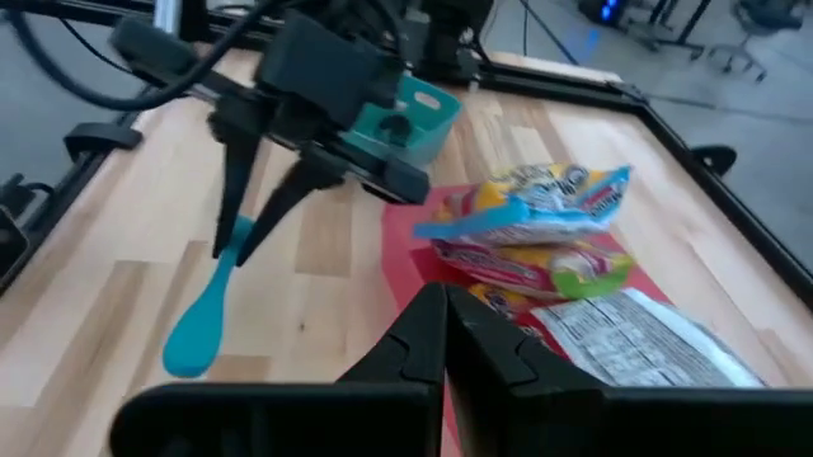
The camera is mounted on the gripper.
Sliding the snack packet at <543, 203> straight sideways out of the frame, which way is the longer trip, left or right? Left
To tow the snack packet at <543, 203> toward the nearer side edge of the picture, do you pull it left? No
